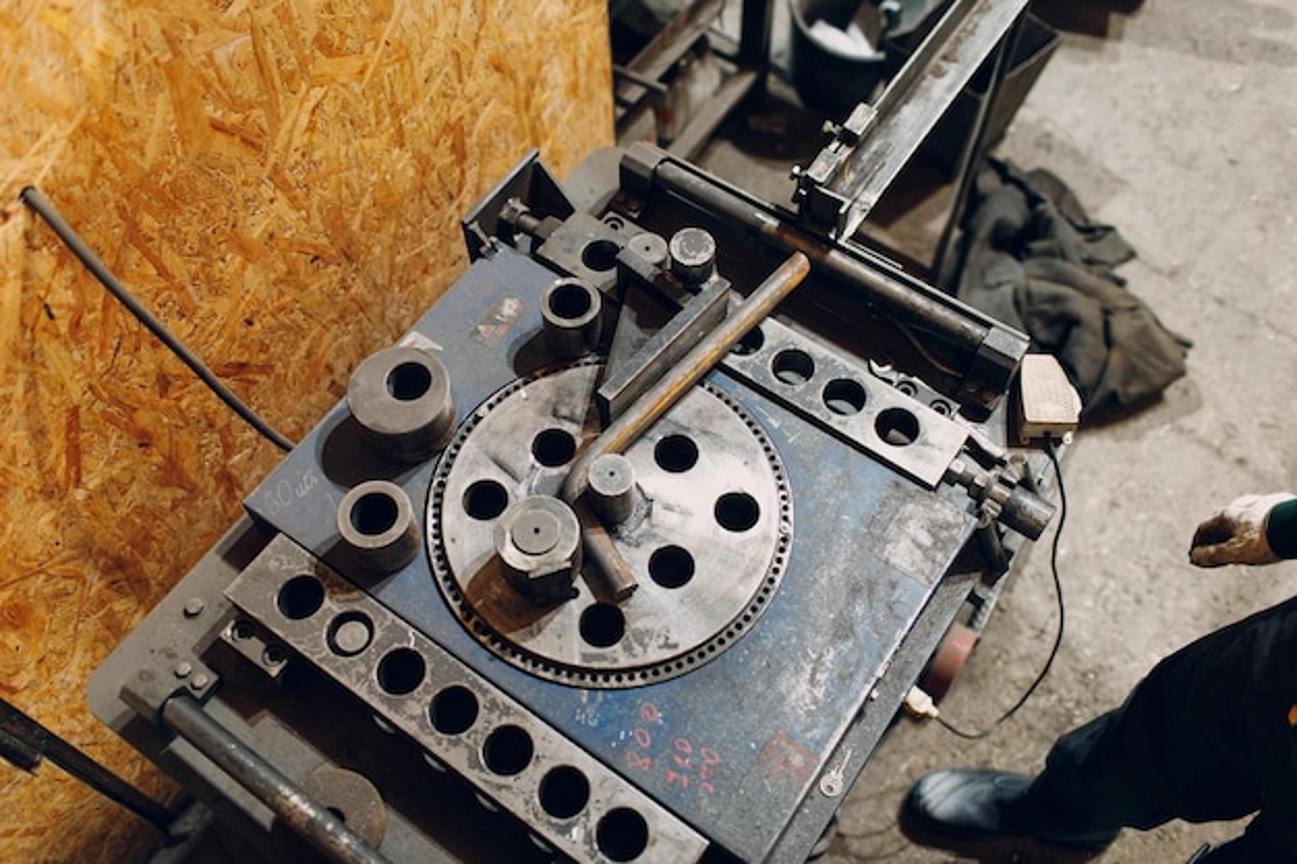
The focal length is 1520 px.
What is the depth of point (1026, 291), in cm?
237.5
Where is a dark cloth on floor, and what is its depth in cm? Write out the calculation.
Pixel: (1063, 289)
Edge pixels: (976, 183), (1155, 396)
Size in the image = √((1155 - 976)² + (396 - 183)²) = 278 px
Physical size ≈ 43.5 cm
Distance from the camera = focal length · physical size / size in the image = 1520 · 43.5 / 278 = 237.8 cm
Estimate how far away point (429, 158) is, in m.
1.832
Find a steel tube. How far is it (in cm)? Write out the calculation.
Pixel: (825, 260)
Edge pixels: (659, 168), (983, 338)
Size in the image = √((983 - 659)² + (338 - 168)²) = 366 px
Physical size ≈ 37.9 cm
Distance from the camera = focal length · physical size / size in the image = 1520 · 37.9 / 366 = 157.4 cm
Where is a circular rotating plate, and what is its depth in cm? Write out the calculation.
Pixel: (664, 541)
Edge pixels: (431, 516), (788, 545)
Size in the image = √((788 - 431)² + (545 - 516)²) = 358 px
Physical size ≈ 34.1 cm
Distance from the camera = focal length · physical size / size in the image = 1520 · 34.1 / 358 = 144.8 cm
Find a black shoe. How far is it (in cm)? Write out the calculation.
Pixel: (989, 813)
Edge pixels: (906, 798), (1115, 836)
Size in the image = √((1115 - 906)² + (836 - 798)²) = 212 px
Physical size ≈ 28.0 cm
Distance from the camera = focal length · physical size / size in the image = 1520 · 28.0 / 212 = 200.8 cm
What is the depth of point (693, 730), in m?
1.369
